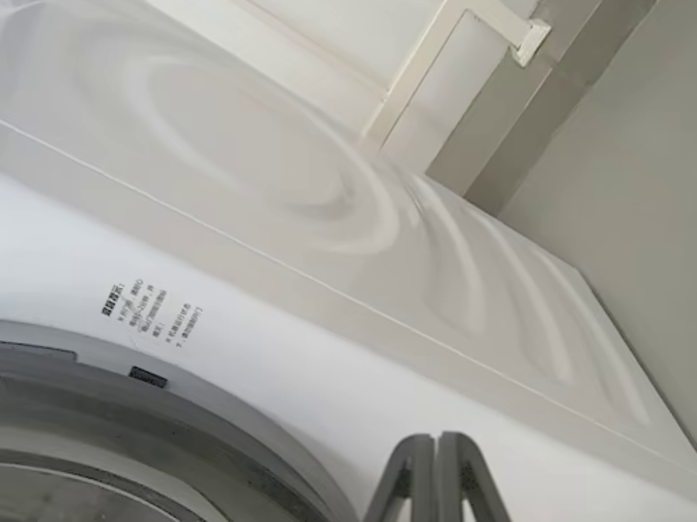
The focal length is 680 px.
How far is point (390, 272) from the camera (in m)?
0.49
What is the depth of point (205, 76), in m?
0.56
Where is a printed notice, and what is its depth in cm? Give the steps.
Position in the image: (146, 305)
Endpoints: (109, 291), (193, 333)
Size in pixels = √((193 − 109)² + (333 − 291)²) = 94 px
Physical size ≈ 5.1 cm
Distance = focal length × physical size / size in pixels = 680 × 5.1 / 94 = 36.9 cm
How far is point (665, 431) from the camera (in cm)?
57.9
